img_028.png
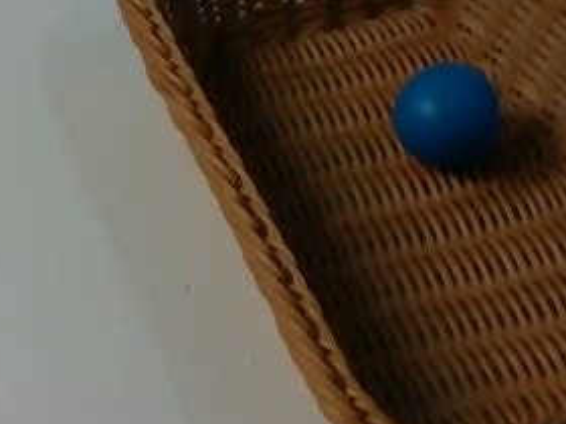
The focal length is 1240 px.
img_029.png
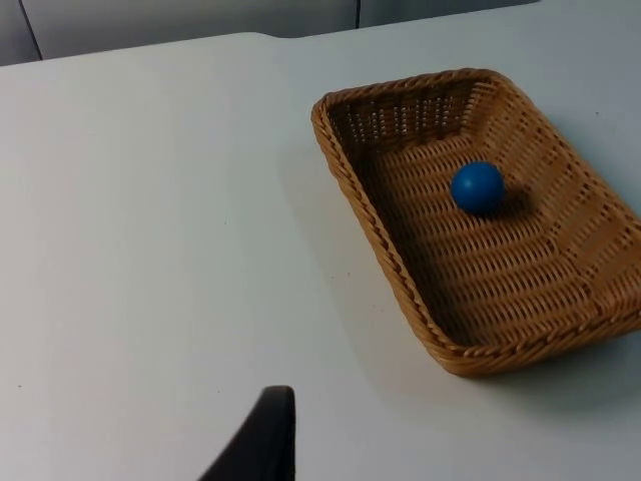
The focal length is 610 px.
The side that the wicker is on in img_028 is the right.
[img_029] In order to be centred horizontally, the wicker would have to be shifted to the left.
